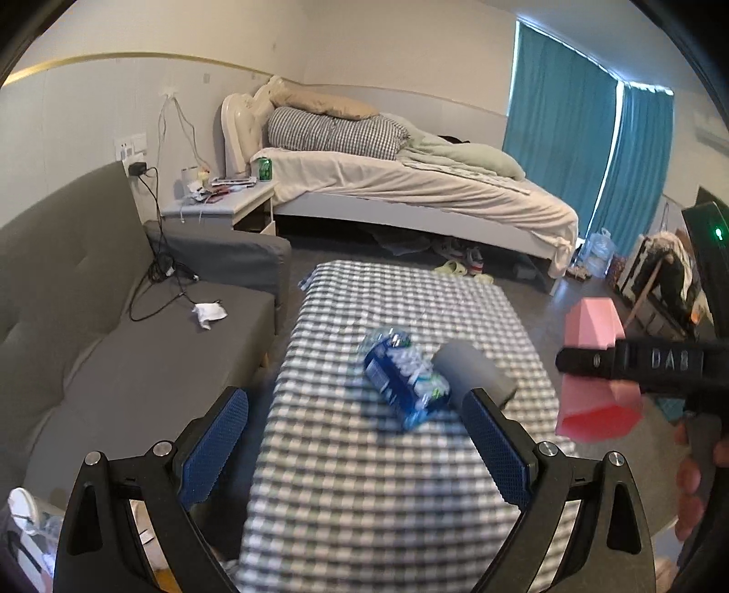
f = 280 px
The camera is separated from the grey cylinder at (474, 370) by 289mm.
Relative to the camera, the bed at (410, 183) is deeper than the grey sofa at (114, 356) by 784mm.
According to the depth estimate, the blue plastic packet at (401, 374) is 281mm from the camera.
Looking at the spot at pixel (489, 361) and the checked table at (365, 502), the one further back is the spot at pixel (489, 361).
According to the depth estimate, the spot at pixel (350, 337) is 404mm from the camera.
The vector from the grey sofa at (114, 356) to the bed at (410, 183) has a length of 1446mm.
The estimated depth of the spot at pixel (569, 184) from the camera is 2301mm.
